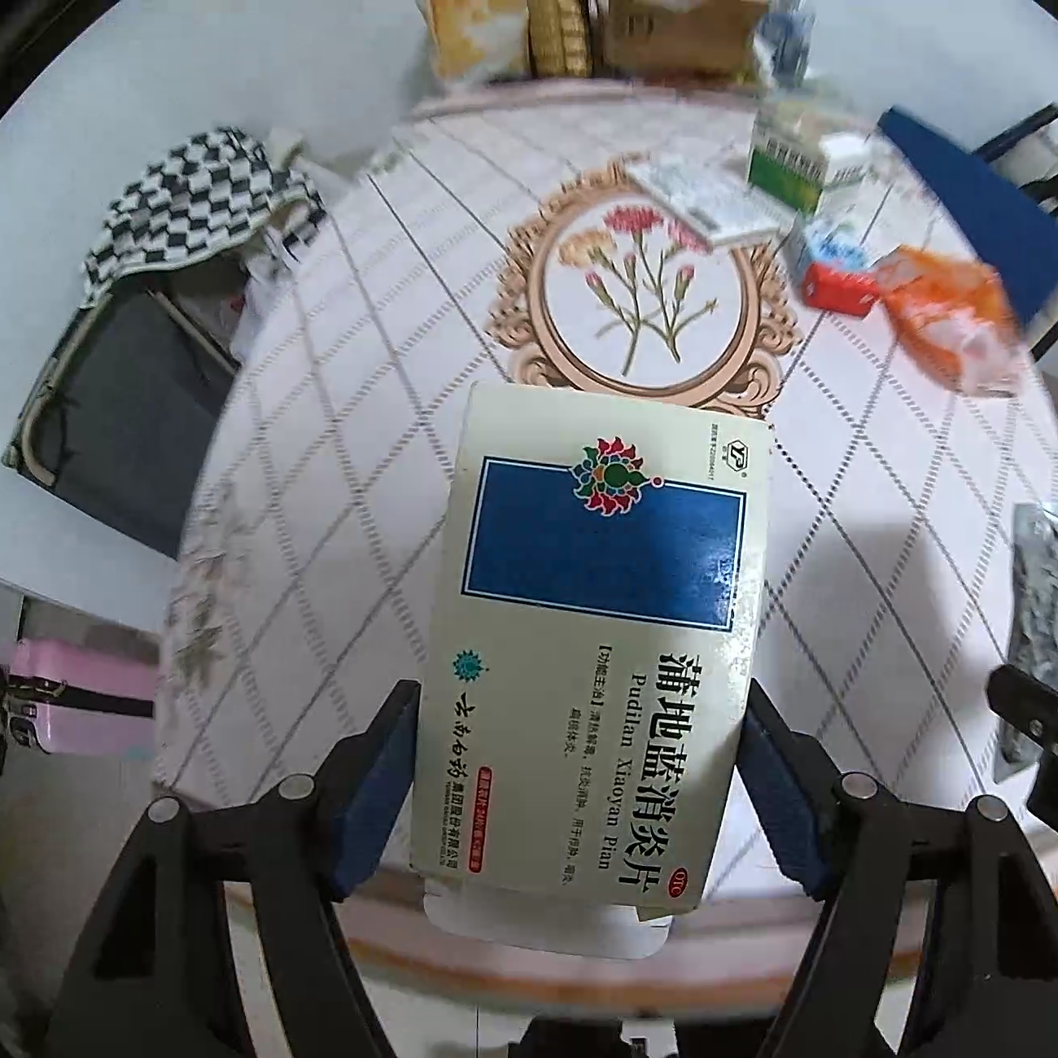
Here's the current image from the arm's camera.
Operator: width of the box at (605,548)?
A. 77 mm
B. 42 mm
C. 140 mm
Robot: A
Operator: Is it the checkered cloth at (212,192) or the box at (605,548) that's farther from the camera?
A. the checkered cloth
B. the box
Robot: A
